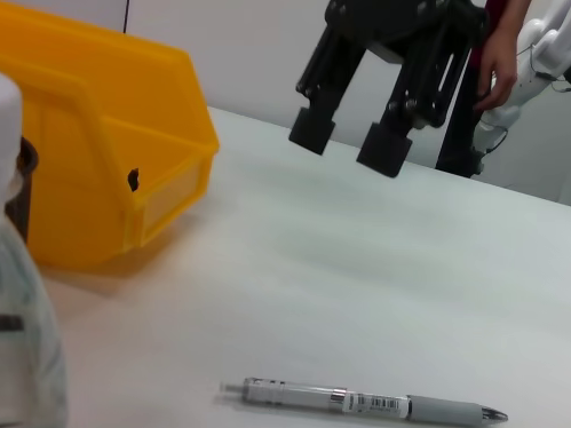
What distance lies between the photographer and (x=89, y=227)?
398mm

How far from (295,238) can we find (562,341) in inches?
7.93

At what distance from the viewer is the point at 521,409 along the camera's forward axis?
0.385 meters

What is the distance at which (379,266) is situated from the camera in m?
0.518

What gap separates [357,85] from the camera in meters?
0.803

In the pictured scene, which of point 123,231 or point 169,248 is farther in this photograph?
point 169,248

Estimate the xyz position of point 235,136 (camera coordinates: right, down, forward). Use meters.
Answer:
(-0.053, -0.082, 0.740)

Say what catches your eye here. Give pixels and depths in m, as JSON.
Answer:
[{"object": "pen", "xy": [369, 402], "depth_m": 0.348}]

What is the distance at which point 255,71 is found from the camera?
32.38 inches

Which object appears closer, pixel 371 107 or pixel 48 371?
pixel 48 371

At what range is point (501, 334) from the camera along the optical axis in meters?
0.458

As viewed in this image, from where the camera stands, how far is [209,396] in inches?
13.46

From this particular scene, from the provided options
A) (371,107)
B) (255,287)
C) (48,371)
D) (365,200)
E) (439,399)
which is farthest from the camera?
(371,107)

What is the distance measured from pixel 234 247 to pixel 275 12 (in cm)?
39.1

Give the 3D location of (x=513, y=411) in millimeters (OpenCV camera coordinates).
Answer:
(125, 108, 381)

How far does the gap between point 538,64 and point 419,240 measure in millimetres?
1405

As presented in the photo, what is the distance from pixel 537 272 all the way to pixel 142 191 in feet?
1.112

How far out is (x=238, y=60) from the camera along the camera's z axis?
0.822 metres
